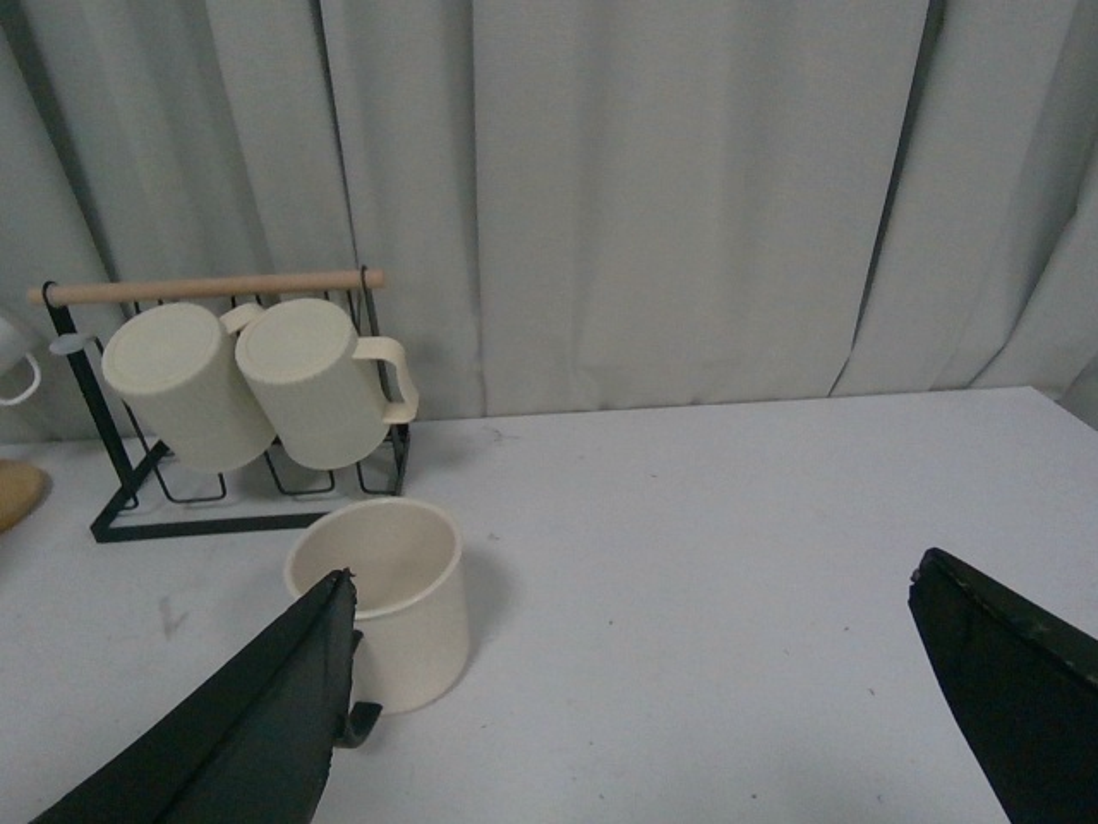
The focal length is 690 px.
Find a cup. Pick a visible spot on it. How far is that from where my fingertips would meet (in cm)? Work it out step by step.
Where the fingertips would meet: at (603, 573), depth ≈ 10.0 cm
Cup: at (398, 545), depth ≈ 42.5 cm
Ahead = object depth - fingertip depth = 42.5 - 10.0 = 32.5 cm
Right of the fingertips ≈ -10.2 cm
Down from the fingertips ≈ 5.5 cm
Total distance = √(ahead² + right² + down²) = √(32.5² + (-10.2)² + 5.5²) = 34.5 cm
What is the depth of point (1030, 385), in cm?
68.8
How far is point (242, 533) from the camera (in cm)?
51.8
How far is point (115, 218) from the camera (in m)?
0.526
